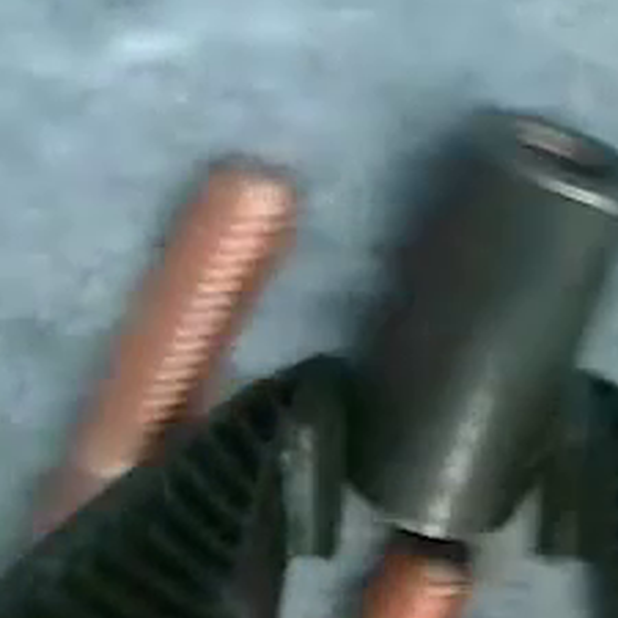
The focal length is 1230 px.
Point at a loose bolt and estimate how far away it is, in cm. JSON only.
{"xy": [168, 325], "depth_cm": 11.0}
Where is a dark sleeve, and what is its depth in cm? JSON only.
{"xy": [490, 284], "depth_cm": 10.1}
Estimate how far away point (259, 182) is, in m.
0.109
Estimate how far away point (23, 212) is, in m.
0.113
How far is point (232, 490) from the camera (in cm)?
10.2
